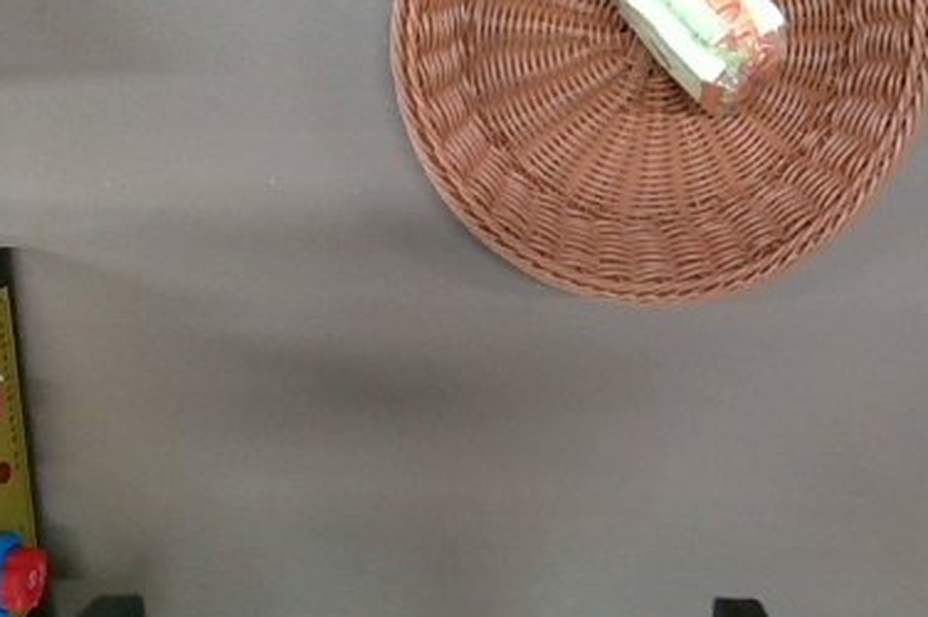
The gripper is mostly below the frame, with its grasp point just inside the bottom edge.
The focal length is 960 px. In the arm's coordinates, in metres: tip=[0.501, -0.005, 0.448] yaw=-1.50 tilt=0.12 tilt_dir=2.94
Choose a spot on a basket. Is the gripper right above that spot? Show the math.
Basket: at (502, 119)
Where the gripper would land: (505, 196)
Gap right in the picture ≈ -0.002 m
Gap up in the picture ≈ 0.042 m
Picture right, in the arm's axes = (cos(yaw), sin(yaw)) = (cos(-1.50), sin(-1.50)) = (0.071, -0.997)
Picture up, in the arm's axes = (-sin(yaw), cos(yaw)) = (0.997, 0.071)
Move = gap right * picture right + gap up * picture up = -0.002 * (0.071, -0.997) + 0.042 * (0.997, 0.071) = (0.042, 0.005) m
Target = tip + move = (0.501, -0.005) + (0.042, 0.005) = (0.543, 0.000) m
Length of the move = sqrt(0.042^2 + 0.005^2) = 0.042 m
Lined up (within 0.02 m)? 0.042 >= 0.02, so no
